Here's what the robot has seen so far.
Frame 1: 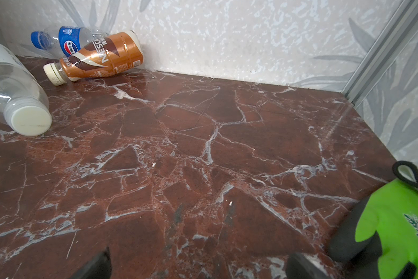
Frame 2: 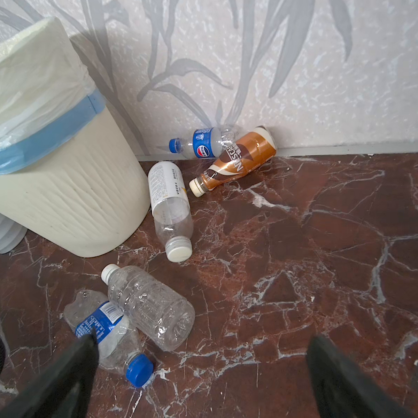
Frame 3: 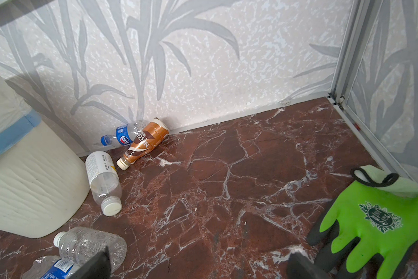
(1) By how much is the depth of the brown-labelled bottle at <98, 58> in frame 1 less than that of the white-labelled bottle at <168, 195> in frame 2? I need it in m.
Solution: 0.082 m.
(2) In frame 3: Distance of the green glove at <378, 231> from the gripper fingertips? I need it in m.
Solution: 0.302 m.
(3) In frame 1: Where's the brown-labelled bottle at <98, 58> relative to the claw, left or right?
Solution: Left.
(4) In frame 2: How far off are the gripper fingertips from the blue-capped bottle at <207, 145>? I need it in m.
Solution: 0.415 m.
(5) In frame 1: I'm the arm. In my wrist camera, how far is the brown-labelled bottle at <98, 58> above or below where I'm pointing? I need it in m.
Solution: Up: 0.091 m.
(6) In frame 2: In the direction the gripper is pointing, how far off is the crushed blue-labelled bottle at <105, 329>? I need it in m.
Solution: 0.164 m.
